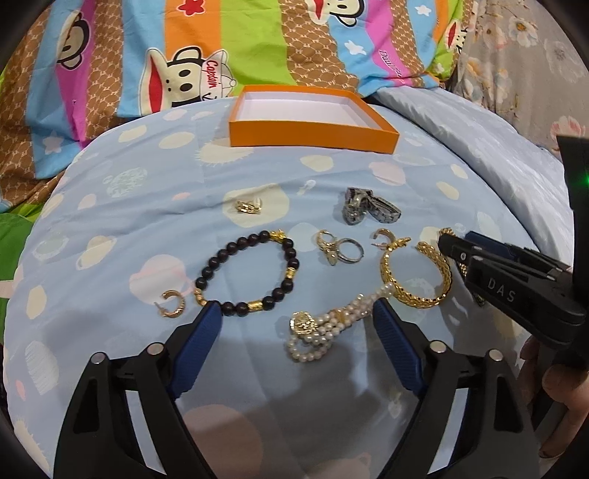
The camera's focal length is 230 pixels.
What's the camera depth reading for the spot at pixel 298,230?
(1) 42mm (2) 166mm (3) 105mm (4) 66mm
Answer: 2
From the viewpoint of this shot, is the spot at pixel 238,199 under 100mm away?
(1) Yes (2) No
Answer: 2
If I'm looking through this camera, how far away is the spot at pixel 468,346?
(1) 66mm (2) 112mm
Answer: 2
